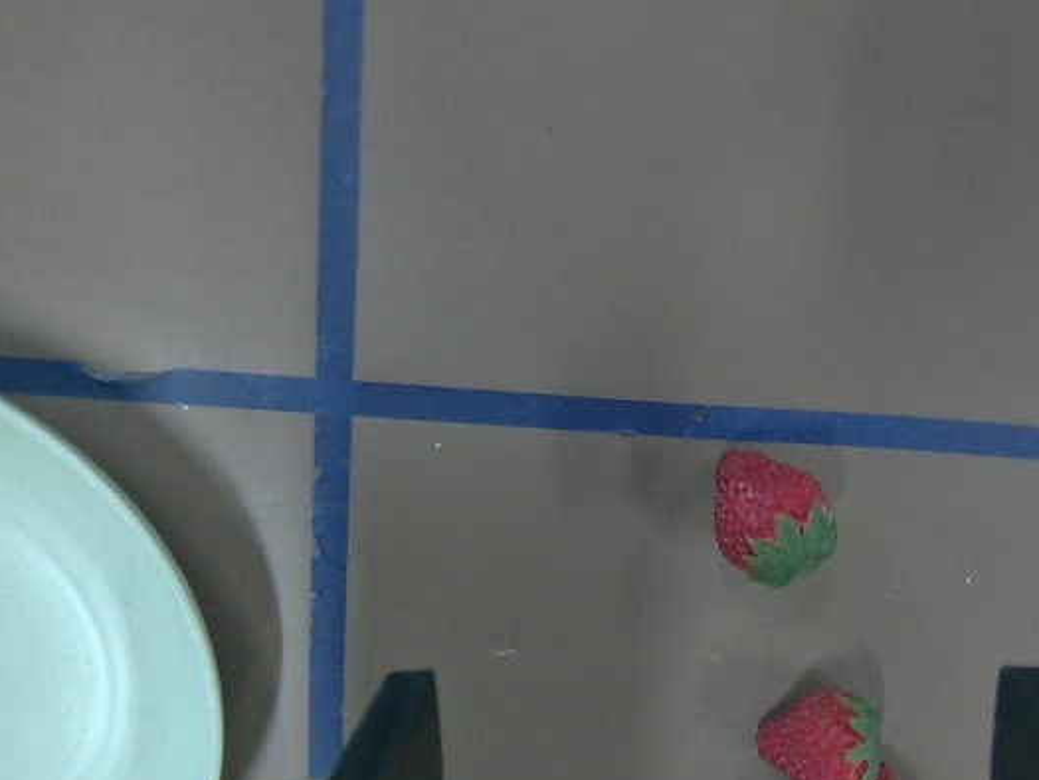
**Question:** The strawberry at (774, 523) — how wide is it in reality? Use centimetres.
**Answer:** Approximately 3.1 cm

**Question:** how far away is the strawberry at (774, 523) from the camera in this shot
Use centimetres.
**Answer:** Approximately 24.2 cm

